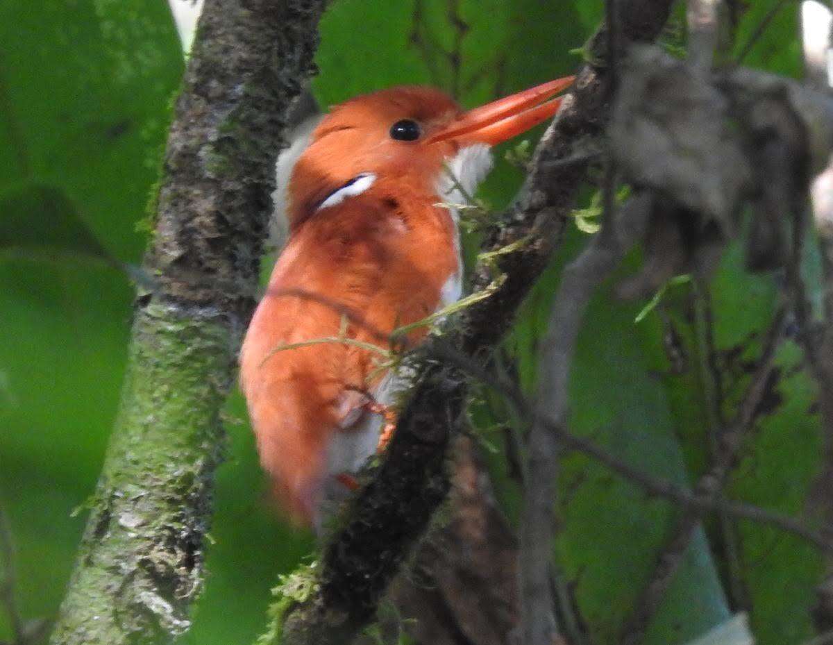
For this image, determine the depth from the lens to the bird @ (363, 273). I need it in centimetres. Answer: 38.2 centimeters
